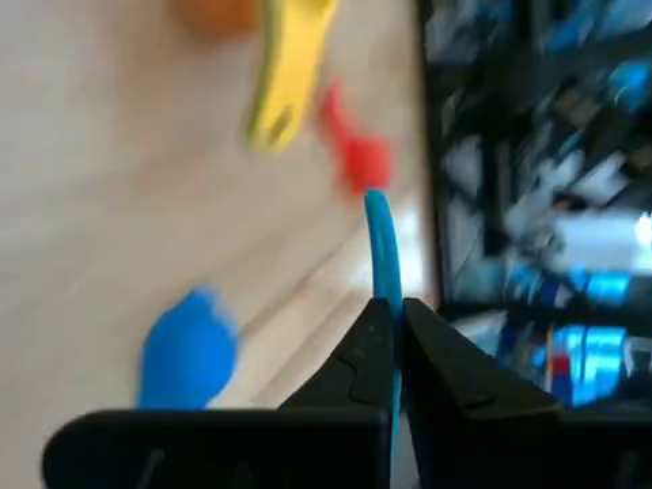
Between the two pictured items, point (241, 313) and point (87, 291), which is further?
point (241, 313)

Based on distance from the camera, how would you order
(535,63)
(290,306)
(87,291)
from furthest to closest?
(535,63) → (290,306) → (87,291)

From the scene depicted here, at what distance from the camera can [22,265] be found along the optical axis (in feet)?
0.54

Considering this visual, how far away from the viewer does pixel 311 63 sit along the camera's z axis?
9.07 inches

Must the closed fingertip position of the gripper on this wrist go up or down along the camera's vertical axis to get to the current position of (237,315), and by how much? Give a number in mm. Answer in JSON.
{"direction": "down", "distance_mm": 24}

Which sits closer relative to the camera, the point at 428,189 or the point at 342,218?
the point at 342,218

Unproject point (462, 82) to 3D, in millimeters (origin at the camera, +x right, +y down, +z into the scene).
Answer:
(194, -231, 616)

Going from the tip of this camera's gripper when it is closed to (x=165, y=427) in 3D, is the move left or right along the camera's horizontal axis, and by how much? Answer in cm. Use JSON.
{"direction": "left", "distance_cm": 2.9}

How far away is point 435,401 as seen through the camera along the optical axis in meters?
0.07

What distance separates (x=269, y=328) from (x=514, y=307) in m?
0.49

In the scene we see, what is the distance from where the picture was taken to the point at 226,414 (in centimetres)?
3.6

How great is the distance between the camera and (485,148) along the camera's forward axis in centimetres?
100.9

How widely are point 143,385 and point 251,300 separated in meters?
0.09

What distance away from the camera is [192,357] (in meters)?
0.22

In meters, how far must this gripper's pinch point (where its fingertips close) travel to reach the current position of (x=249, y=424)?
0.08

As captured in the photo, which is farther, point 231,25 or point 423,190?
point 423,190

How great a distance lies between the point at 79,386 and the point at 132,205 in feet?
0.26

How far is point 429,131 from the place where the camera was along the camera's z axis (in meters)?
0.65

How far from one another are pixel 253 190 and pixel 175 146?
0.219 feet

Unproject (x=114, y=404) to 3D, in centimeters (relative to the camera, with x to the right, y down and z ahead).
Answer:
(-9.4, 7.1, 19.9)

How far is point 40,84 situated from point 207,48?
3.98 inches

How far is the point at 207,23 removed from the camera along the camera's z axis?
0.808 ft

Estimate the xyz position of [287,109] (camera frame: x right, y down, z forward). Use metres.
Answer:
(-0.019, -0.068, 0.223)

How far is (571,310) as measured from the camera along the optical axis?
62.7 cm

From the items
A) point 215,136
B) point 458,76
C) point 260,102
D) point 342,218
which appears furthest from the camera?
point 458,76

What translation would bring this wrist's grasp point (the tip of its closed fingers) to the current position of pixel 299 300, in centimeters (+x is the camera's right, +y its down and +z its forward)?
(-3.6, 2.3, 23.1)

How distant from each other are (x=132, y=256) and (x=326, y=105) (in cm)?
22.6
